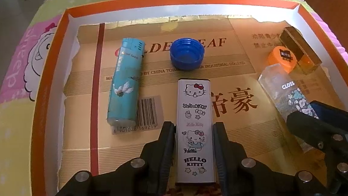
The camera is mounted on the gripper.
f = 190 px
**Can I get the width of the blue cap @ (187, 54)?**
3.0 cm

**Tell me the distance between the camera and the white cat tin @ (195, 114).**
I'd estimate 12.6 cm.

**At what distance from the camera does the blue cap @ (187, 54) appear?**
That's 16.5 cm.

